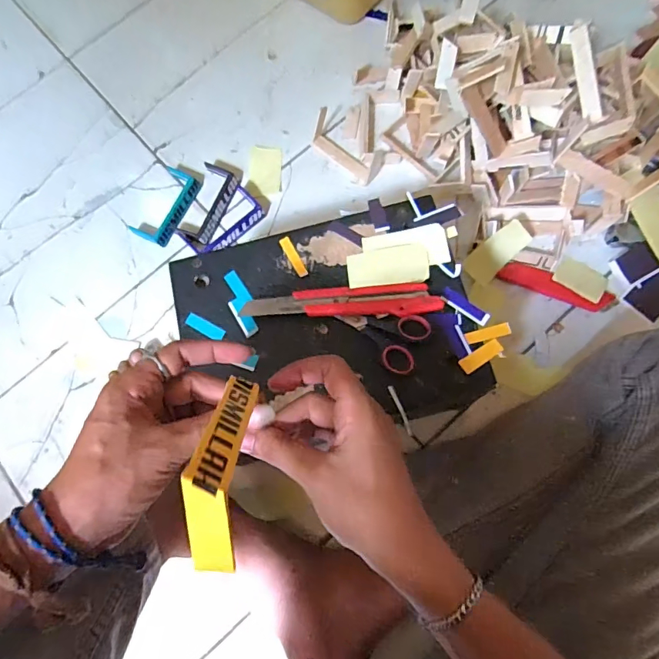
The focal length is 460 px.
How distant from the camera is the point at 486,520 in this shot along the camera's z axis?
1.441 feet

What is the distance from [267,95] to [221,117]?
0.075 m

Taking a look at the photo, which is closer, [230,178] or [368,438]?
[368,438]

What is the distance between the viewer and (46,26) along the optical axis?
2.389 feet

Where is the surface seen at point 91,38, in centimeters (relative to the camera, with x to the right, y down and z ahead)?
(-37.3, -45.7, 72.6)

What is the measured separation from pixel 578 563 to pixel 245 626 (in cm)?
40.2

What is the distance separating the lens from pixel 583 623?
36.7 centimetres

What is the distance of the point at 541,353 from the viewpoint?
0.544m

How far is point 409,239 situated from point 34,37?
0.716 metres

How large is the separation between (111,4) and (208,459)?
0.831 m

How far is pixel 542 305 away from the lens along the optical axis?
56.0 centimetres

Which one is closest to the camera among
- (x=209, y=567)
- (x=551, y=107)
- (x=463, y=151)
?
(x=209, y=567)

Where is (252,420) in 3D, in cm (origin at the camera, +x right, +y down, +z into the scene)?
(-4.8, 5.7, 29.0)

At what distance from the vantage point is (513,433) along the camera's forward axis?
0.459 metres

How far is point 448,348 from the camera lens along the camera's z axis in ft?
1.378

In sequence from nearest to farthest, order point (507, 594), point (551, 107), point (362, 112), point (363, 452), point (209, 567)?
point (209, 567), point (363, 452), point (507, 594), point (551, 107), point (362, 112)

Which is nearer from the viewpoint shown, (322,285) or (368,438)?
(368,438)

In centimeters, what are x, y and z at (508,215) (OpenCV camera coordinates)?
(22.4, -14.3, 57.7)

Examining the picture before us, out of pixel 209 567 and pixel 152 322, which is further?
pixel 152 322

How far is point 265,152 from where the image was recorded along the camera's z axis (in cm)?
64.2

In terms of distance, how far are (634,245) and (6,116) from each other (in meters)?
0.900

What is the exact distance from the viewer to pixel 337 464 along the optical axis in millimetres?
279

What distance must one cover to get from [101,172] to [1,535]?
0.556 metres
